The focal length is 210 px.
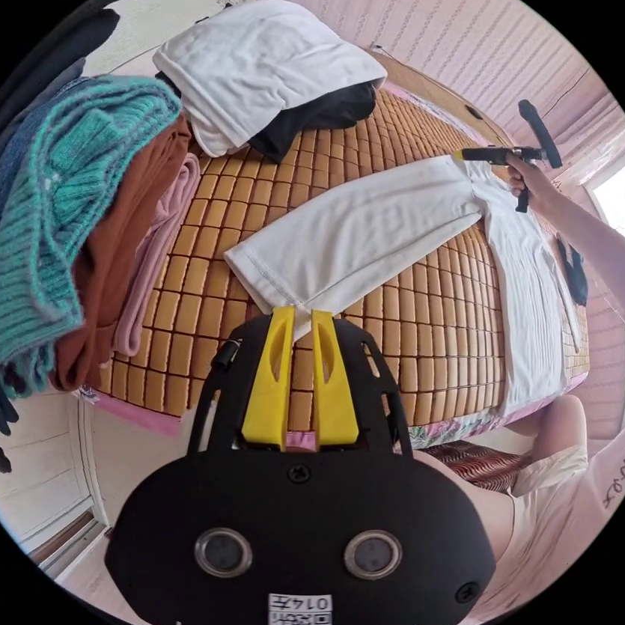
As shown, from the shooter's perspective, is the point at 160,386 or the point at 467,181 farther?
the point at 467,181

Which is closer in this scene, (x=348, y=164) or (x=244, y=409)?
(x=244, y=409)

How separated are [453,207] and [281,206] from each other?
31.2 cm

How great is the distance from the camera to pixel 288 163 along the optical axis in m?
0.254

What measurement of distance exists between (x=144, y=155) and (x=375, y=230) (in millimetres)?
263

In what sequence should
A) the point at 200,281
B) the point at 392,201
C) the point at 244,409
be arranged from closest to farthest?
the point at 244,409
the point at 200,281
the point at 392,201

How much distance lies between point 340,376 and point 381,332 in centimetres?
16.1

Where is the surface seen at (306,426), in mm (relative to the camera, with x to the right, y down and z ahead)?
(-5, 114, 195)

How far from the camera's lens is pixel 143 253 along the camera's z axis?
0.181m

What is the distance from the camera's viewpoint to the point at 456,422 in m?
0.237

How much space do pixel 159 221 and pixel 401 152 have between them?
0.425 meters

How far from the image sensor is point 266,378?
78mm

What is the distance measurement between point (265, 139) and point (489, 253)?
0.434 metres

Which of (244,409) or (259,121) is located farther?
(259,121)

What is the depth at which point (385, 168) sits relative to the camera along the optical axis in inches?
11.55

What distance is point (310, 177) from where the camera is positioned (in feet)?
0.835

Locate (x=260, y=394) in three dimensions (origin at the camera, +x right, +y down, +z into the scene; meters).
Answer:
(-0.019, 0.030, 0.072)

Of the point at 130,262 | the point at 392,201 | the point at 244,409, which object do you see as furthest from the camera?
the point at 392,201

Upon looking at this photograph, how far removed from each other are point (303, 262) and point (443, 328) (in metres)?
0.201

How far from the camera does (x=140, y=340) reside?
0.170m

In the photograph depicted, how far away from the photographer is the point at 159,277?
19.1 cm

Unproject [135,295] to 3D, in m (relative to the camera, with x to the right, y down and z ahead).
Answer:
(-0.178, -0.016, 0.167)

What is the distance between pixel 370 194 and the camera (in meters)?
0.266
